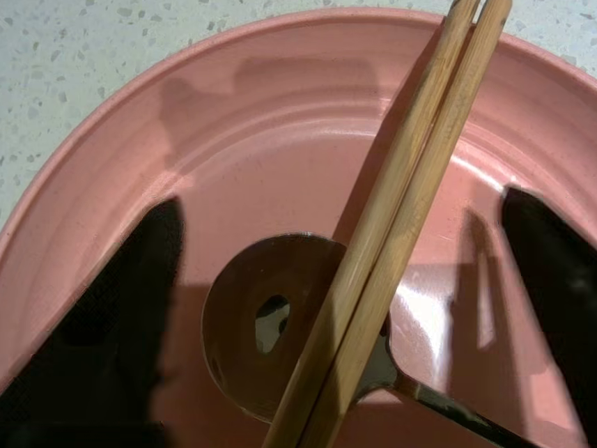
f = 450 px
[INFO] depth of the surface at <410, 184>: 4 in
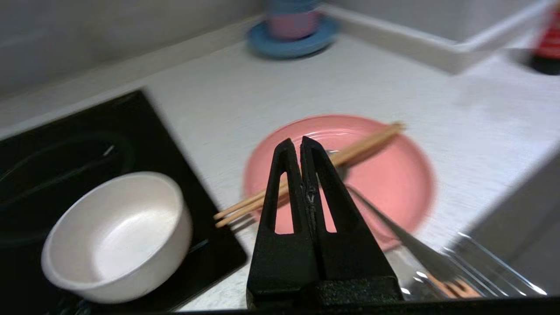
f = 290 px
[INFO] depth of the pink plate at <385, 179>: 12 in
